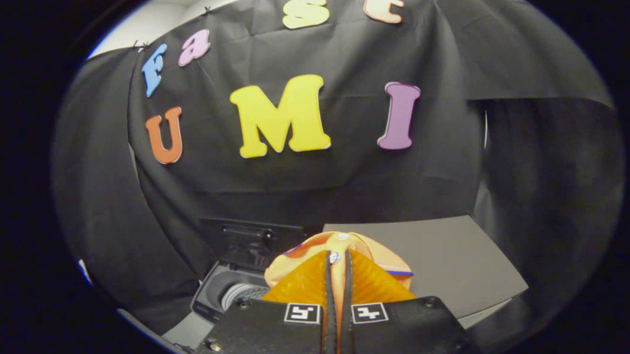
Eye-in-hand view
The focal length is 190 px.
(1) Checking: how far is the surface at column 230, row 44 from my camera right now in cm? Digits only.
Solution: 55.6
(2) If you measured from the camera, would the washing machine at pixel column 218, row 292 or the dark grey tabletop at pixel column 462, row 262 be closer?
Solution: dark grey tabletop
(3) Tell me how far into the scene the surface at column 342, row 74 sits, measured from the camera. Give it in cm. Digits only.
Solution: 58.3
